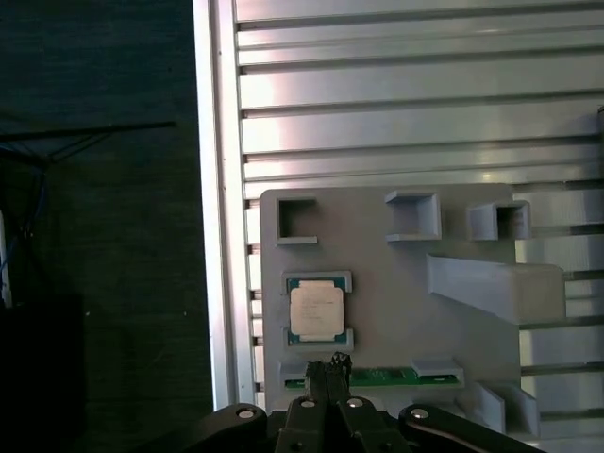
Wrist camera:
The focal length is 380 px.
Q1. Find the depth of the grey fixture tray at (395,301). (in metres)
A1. 0.32 metres.

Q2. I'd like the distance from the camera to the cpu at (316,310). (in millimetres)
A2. 303 millimetres.

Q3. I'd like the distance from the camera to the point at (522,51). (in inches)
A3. 13 inches.

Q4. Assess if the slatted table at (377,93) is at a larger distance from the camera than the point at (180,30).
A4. No.

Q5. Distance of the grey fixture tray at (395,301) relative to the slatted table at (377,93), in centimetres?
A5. 18 centimetres.

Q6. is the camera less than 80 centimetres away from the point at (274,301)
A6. Yes.

